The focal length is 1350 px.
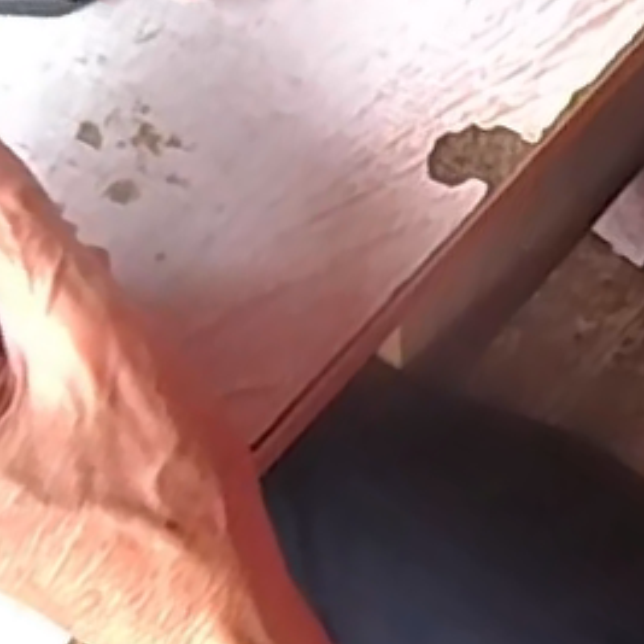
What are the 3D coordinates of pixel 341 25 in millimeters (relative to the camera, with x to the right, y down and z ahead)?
(6, -85, 382)

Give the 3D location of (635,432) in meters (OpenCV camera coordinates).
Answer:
(0.255, 0.089, 1.109)

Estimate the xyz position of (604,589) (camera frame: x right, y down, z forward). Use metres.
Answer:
(0.108, 0.101, 0.527)

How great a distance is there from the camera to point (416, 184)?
0.37 m

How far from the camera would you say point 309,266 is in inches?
14.11

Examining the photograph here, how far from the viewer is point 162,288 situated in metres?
0.36

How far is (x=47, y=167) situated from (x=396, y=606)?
0.26 metres

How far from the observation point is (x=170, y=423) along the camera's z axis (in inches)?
11.12

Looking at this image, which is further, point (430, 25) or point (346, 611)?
point (346, 611)

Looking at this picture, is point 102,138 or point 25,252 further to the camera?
point 102,138

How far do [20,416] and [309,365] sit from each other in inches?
3.85

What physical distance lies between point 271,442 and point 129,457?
0.08 metres

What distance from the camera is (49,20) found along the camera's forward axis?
384 mm

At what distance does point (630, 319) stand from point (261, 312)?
32.47 inches

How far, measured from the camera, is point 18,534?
0.904 ft

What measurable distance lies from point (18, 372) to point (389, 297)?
0.369ft

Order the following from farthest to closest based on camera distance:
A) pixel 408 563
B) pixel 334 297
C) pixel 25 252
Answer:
pixel 408 563
pixel 334 297
pixel 25 252

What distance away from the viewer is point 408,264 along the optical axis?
35.9cm

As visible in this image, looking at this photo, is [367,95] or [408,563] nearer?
[367,95]

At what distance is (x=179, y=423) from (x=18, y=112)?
134 millimetres

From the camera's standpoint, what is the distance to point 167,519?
11.06 inches

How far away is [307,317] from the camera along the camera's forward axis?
1.167 feet

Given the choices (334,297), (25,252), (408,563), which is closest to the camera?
(25,252)
